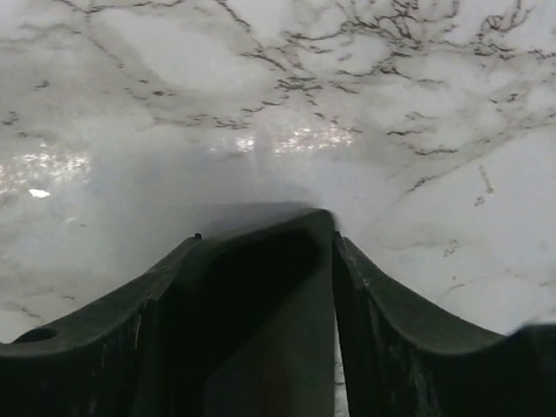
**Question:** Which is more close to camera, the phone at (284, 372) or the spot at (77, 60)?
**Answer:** The spot at (77, 60) is in front.

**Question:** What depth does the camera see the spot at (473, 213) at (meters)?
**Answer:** 0.179 m.

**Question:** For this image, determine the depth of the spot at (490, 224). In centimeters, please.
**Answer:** The camera is 18.2 cm from the spot at (490, 224).

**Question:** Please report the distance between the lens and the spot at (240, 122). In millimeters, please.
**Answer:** That's 152 mm.

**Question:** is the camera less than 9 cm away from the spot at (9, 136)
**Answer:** No.

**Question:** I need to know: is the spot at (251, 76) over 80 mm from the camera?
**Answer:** Yes.

